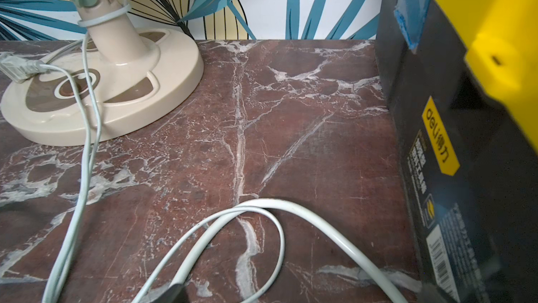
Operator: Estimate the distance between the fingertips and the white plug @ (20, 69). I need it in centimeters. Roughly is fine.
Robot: 41 centimeters
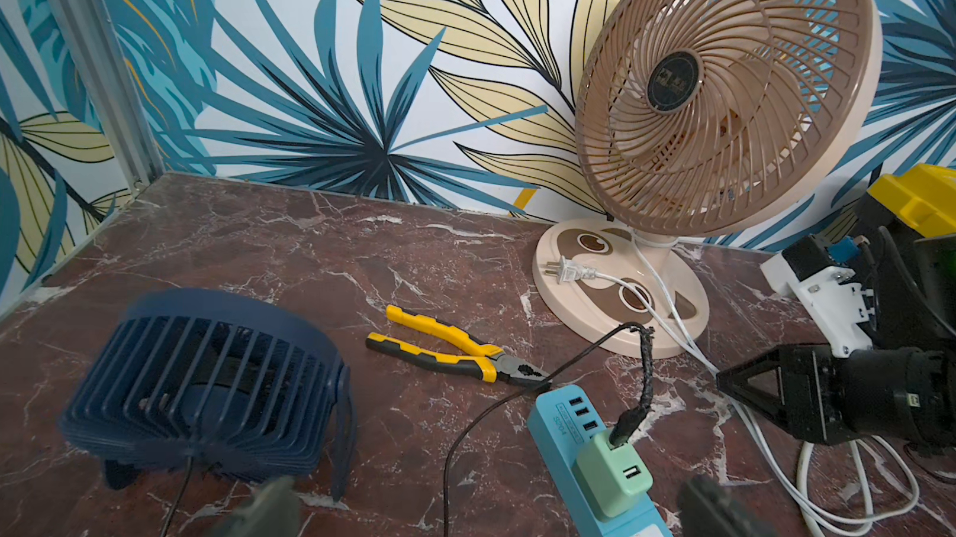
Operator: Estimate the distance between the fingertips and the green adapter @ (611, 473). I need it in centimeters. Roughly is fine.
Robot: 19 centimeters
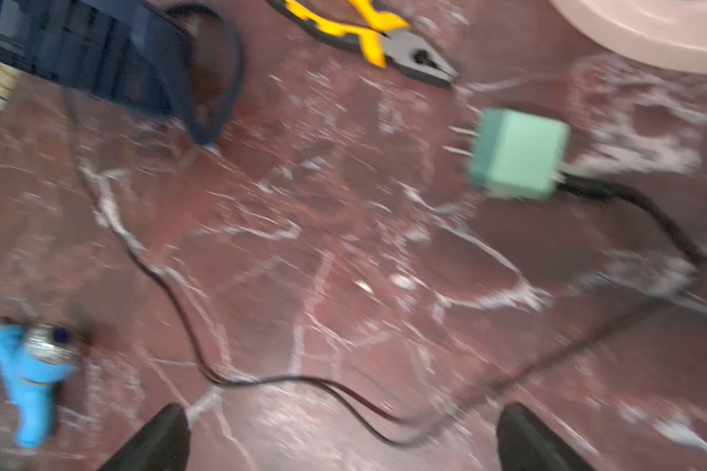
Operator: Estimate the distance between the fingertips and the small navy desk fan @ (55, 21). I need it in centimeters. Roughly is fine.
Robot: 26 centimeters
